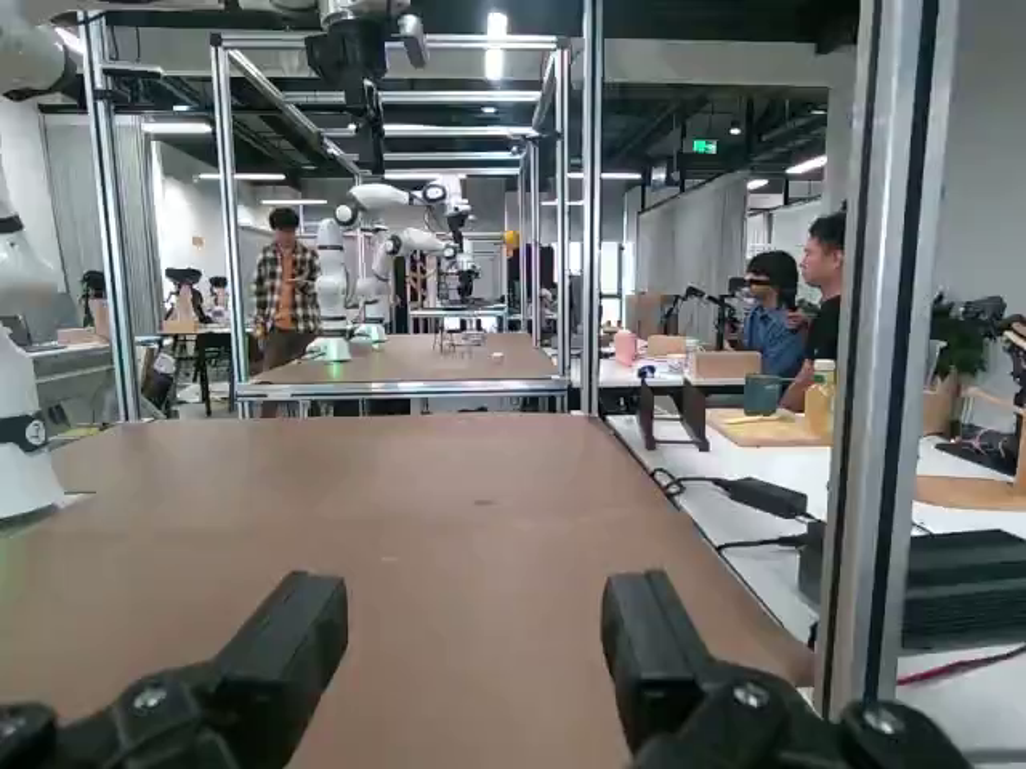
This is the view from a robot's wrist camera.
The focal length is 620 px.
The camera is 324mm above the work surface.
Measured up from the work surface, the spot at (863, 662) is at 64mm.
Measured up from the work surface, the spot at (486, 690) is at 0mm.
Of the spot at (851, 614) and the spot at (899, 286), the spot at (899, 286) is higher.
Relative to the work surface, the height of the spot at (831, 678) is 40mm.
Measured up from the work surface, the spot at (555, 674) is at 0mm.
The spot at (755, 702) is 264mm above the work surface.
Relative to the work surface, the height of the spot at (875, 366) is 275mm.
